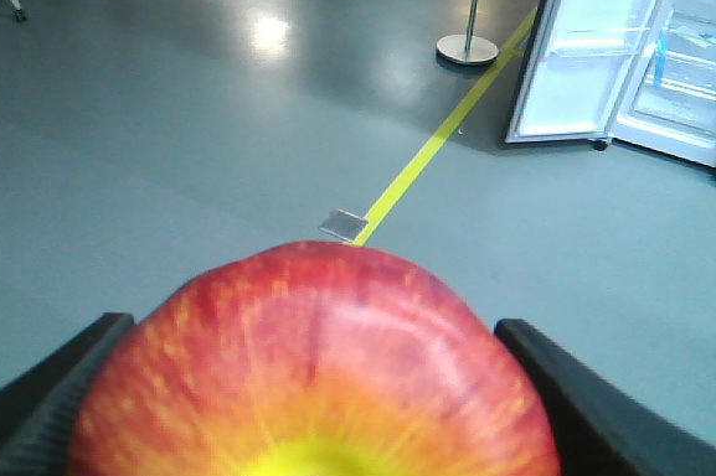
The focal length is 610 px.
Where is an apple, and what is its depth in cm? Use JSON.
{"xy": [314, 382], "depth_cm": 8.5}
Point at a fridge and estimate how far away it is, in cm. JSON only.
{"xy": [621, 56], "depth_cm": 197.6}
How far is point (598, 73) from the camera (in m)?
2.016
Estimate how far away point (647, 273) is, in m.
1.748
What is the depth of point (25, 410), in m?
0.083
